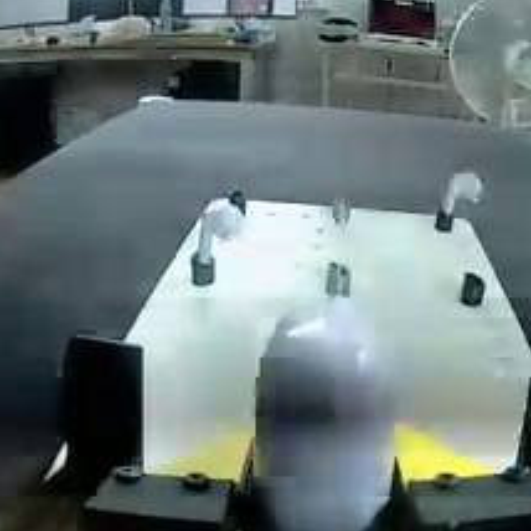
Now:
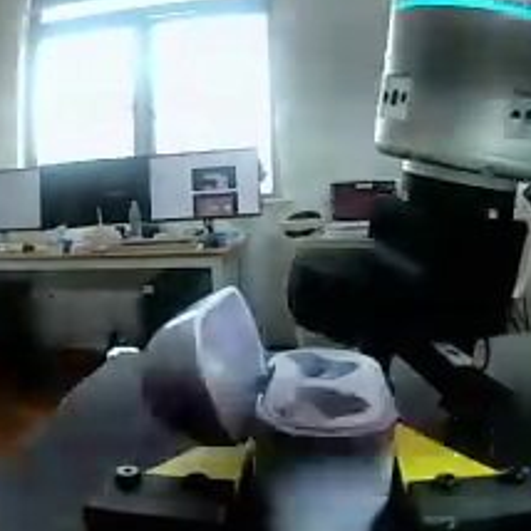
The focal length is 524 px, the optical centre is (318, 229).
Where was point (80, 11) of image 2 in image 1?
out of view
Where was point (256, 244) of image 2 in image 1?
[288, 43]
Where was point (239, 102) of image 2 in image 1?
out of view
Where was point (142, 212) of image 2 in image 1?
[174, 6]
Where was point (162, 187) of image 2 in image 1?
out of view
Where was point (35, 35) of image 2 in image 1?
out of view
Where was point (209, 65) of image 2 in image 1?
out of view
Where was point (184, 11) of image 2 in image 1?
out of view
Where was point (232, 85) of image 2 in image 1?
out of view
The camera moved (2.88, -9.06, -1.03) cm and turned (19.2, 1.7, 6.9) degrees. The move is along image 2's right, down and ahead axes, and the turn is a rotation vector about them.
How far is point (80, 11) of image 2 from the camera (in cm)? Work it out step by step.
Same point in image 1: out of view, so can't triangulate
Estimated depth ≈ 283.8 cm
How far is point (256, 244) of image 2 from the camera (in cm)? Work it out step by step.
Same point in image 1: (288, 43)
Lens distortion: too large to triangulate
Estimated depth ≈ 267.3 cm
